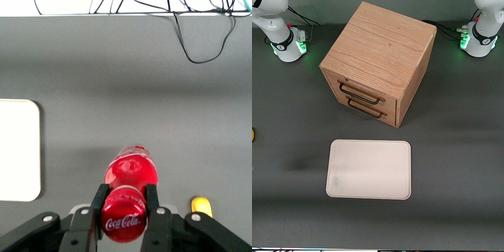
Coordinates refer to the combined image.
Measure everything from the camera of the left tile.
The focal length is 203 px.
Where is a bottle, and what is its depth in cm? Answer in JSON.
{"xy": [130, 194], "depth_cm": 11.9}
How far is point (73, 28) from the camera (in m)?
0.496
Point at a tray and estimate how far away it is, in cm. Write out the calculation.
Location: (2, 149)
Endpoints: (4, 99), (4, 200)
Apparent size = 200 - 99 = 101 px
Actual size ≈ 26.7 cm
Depth = focal length × actual size / apparent size = 203 × 26.7 / 101 = 53.7 cm
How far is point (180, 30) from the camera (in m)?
0.496
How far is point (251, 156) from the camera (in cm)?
52.2
